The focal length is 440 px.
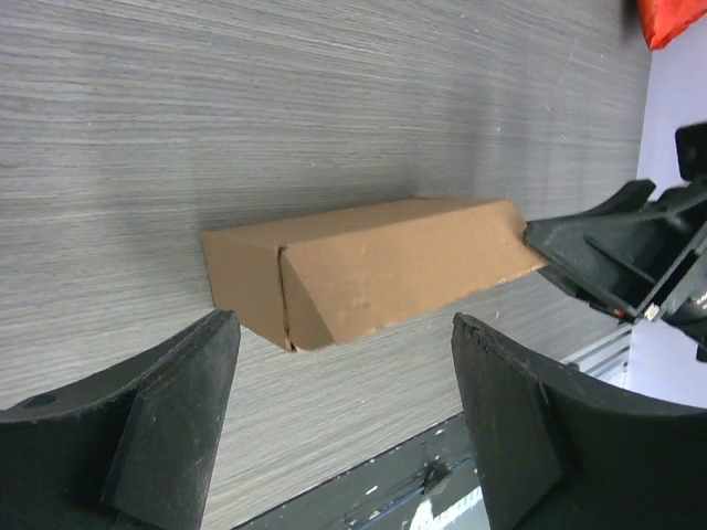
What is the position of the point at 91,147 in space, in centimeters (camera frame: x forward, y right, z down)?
(21.6, -13.2, -6.0)

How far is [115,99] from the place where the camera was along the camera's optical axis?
0.219m

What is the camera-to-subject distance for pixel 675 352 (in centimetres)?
69.7

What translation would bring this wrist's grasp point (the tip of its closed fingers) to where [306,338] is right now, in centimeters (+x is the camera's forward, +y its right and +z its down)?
(4.1, -1.8, 1.3)

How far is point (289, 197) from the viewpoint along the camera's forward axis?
0.291 meters

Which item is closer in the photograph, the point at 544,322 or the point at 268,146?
the point at 268,146

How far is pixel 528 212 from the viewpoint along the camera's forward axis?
481 millimetres

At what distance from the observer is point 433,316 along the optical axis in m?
0.405

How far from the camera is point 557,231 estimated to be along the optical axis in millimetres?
266

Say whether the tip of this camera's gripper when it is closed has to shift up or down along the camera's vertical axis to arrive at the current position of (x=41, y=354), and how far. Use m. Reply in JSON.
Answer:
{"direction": "down", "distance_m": 0.026}

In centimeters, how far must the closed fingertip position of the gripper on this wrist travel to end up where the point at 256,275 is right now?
7.7

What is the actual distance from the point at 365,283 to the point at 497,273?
89mm

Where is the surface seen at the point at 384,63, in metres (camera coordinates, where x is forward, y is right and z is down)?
(0.323, 0.023, -0.153)

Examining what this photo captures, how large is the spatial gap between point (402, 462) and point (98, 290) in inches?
12.15

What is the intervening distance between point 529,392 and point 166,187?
0.220 metres

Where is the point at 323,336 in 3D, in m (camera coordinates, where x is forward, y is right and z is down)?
(0.181, -0.013, 0.029)

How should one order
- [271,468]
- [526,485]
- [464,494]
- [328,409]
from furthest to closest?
[464,494]
[328,409]
[271,468]
[526,485]

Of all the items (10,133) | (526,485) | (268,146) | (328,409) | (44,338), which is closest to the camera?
(526,485)

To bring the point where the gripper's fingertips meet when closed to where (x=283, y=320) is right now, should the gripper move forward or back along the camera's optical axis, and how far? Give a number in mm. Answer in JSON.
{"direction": "forward", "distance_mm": 50}

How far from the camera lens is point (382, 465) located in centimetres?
39.3

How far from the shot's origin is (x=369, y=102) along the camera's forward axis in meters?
0.320

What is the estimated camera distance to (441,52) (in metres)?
0.358

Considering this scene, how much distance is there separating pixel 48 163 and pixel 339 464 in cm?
29.5

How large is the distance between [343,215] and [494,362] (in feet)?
0.620

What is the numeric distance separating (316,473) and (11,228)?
0.874 feet

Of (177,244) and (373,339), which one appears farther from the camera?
(373,339)

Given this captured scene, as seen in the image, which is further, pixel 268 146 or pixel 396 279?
pixel 268 146
